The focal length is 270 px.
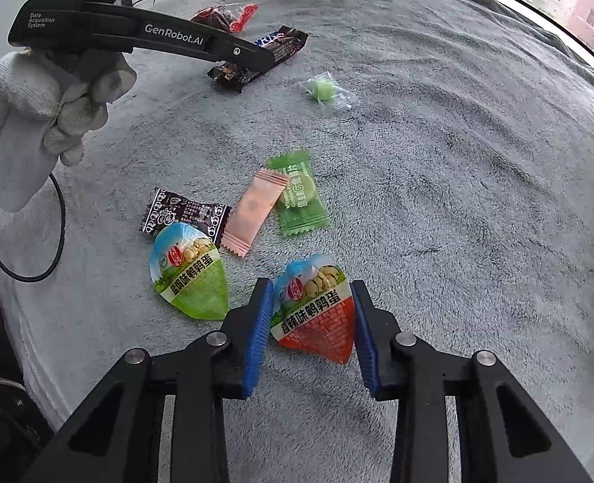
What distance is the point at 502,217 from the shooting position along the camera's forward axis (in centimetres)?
12.5

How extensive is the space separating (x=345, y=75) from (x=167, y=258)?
0.552 ft

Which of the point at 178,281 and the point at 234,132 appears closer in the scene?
the point at 178,281

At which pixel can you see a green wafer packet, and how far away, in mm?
[299, 195], 141 mm

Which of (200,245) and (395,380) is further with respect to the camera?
(200,245)

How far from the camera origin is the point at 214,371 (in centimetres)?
6.9

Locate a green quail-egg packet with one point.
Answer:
[192, 275]

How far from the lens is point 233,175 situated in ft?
0.506

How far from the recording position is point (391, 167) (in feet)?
0.469

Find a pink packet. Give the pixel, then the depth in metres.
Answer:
(257,210), 0.140 metres

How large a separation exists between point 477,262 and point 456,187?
0.044 metres

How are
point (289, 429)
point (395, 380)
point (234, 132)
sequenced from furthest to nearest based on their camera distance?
point (234, 132)
point (289, 429)
point (395, 380)

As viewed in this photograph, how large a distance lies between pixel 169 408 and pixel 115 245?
0.105 m

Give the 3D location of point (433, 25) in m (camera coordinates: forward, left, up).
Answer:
(0.187, -0.137, 0.215)

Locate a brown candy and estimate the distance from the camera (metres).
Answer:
[181,213], 0.141 metres

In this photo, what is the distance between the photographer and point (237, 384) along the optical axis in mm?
67

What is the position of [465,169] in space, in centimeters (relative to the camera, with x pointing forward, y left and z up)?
(13.8, -10.0, 4.1)

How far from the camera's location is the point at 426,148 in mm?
145

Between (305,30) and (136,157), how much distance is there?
0.183 metres

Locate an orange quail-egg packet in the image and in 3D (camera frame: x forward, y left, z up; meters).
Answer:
(315, 315), at (0.103, -0.007, -0.028)

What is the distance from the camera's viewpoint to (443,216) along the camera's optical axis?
0.430 feet

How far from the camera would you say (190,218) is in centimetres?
14.0
